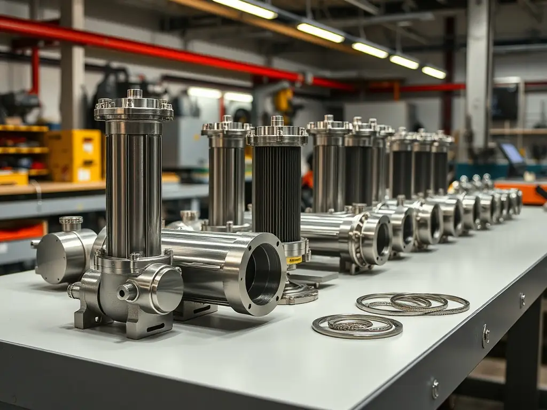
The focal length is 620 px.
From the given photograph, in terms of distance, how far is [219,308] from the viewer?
47.8 inches

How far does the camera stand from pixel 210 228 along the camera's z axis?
61.8 inches

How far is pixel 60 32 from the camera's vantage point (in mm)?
4973

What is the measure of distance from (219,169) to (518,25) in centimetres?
941

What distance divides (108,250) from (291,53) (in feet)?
32.9

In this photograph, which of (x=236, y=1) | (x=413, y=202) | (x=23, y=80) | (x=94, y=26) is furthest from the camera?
(x=94, y=26)

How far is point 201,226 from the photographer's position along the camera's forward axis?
5.28ft

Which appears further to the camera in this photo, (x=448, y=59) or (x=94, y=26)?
(x=448, y=59)

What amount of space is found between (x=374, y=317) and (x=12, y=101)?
14.7ft

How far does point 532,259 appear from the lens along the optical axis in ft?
5.79

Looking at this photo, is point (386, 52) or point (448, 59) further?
point (448, 59)

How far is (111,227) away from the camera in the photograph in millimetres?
1038

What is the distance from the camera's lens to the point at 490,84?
5754 mm

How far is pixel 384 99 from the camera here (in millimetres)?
11320

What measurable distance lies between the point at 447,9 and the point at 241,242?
7.23 metres

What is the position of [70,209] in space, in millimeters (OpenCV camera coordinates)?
(-1447, 29, 4398)

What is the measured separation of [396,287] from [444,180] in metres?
1.33

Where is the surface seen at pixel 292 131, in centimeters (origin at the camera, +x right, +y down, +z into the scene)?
(4, -15, 127)

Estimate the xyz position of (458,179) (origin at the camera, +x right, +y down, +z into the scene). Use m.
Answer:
(1.73, -0.24, 5.80)

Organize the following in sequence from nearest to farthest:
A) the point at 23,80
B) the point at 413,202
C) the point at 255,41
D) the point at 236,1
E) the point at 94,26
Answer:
the point at 413,202 < the point at 236,1 < the point at 23,80 < the point at 94,26 < the point at 255,41

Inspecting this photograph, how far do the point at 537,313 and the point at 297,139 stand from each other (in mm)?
1512

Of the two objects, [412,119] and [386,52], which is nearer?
[386,52]

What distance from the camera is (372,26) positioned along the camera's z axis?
1027cm
